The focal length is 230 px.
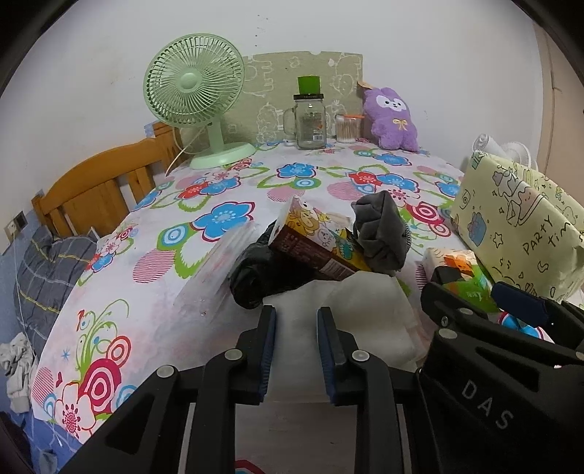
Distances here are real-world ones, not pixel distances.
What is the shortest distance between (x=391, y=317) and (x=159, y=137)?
2.349 feet

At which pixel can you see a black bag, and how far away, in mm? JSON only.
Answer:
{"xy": [256, 270], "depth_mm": 136}

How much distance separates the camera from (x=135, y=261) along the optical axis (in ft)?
0.73

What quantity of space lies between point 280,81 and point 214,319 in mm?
638

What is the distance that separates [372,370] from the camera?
0.07 meters

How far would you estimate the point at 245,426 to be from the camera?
99 mm

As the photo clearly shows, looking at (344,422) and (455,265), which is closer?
(344,422)

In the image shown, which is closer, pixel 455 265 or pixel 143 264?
pixel 455 265

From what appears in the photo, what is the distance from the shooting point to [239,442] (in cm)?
9.1

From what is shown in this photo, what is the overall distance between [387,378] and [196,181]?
0.46m

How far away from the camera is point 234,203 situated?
0.31 metres

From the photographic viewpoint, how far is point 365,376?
6.5cm

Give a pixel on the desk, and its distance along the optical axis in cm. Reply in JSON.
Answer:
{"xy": [153, 277], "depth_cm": 20.0}

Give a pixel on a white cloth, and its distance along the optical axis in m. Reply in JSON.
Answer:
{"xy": [365, 310], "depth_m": 0.116}

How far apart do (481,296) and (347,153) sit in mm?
434

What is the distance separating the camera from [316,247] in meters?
0.14

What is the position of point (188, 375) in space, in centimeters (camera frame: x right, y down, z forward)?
(-3.9, 4.4, 6.8)

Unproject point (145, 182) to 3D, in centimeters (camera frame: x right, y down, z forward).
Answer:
(-50.0, -24.2, 60.5)

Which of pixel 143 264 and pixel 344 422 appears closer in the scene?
pixel 344 422

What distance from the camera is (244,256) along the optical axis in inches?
5.70
